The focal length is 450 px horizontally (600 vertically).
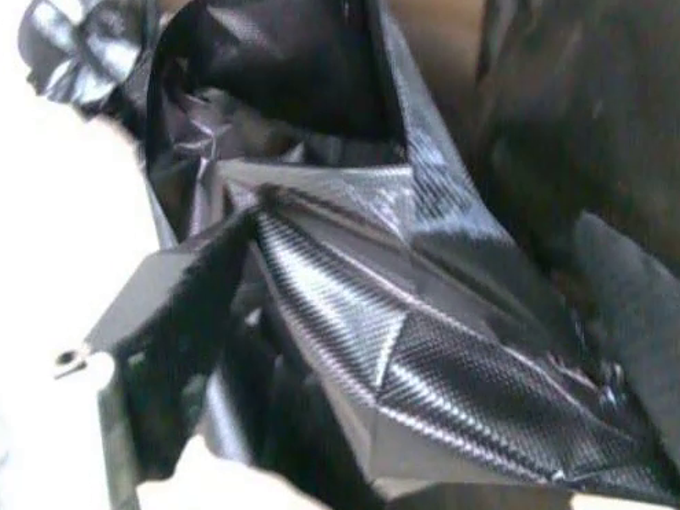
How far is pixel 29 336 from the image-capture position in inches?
9.40

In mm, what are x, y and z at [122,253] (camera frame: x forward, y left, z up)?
(266, 124, 1)

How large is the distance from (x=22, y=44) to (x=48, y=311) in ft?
0.404

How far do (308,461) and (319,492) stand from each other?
1.2 cm

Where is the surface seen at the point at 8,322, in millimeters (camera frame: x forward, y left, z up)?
(237, 166, -25)

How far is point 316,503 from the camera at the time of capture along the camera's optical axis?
213 millimetres

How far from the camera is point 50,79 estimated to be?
0.879ft

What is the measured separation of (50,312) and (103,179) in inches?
2.54

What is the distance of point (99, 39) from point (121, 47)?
13 mm

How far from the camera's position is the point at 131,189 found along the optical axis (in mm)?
279

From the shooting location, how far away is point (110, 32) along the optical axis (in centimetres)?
25.4

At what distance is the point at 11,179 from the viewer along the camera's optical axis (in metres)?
0.256

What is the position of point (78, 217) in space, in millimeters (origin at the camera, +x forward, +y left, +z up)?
(264, 148, 16)

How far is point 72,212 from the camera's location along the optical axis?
26.3 cm

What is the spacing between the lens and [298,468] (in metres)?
0.217

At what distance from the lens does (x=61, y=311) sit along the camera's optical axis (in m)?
0.247
